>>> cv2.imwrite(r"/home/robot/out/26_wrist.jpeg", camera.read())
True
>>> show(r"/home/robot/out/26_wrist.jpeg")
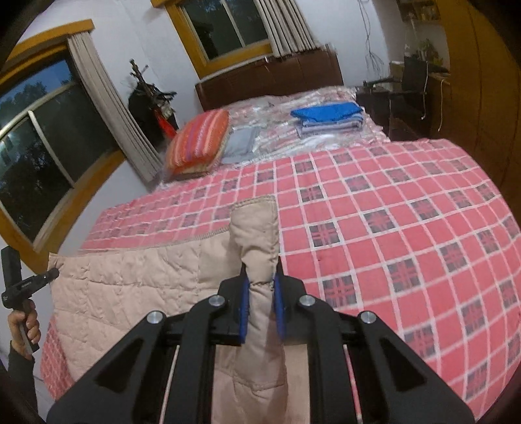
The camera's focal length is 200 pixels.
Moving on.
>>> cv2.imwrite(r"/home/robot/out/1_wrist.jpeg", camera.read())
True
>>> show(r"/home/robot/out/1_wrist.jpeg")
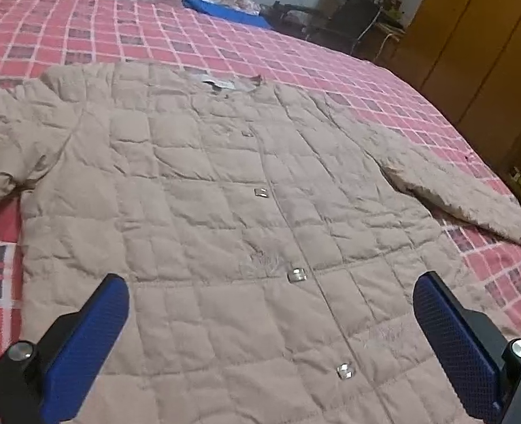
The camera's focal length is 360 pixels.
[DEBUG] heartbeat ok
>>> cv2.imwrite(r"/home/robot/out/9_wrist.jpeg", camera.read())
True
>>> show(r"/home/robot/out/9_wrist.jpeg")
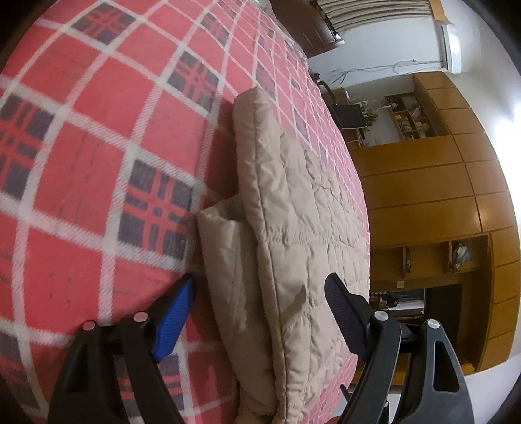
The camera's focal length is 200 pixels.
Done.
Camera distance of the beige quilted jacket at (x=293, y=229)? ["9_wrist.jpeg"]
0.12m
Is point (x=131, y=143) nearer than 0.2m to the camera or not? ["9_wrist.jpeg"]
yes
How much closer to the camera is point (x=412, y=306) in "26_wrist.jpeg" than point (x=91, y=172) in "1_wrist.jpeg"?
0.11m
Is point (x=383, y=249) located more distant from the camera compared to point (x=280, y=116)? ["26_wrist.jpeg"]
no
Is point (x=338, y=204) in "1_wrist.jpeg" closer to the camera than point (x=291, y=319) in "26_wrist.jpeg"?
no
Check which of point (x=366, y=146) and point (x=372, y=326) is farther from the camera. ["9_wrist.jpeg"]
point (x=366, y=146)
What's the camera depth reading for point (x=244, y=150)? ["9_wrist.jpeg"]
0.12m
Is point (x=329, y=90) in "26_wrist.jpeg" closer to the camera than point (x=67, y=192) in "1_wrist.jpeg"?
no
